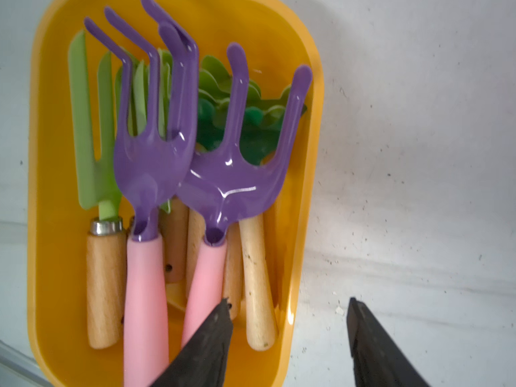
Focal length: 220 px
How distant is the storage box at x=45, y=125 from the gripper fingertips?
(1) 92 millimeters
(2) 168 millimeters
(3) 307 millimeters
(2) 168 millimeters

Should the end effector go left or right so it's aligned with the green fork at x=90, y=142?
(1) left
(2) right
(1) left

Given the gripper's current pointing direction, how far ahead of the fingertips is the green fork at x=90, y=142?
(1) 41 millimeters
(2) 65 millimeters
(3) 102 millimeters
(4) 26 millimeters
(2) 65 millimeters

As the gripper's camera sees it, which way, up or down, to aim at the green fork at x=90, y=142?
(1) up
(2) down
(1) up

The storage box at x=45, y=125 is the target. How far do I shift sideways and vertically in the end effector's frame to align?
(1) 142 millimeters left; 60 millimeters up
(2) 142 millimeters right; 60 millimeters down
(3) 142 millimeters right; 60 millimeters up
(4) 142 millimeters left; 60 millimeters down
(1) 142 millimeters left; 60 millimeters up

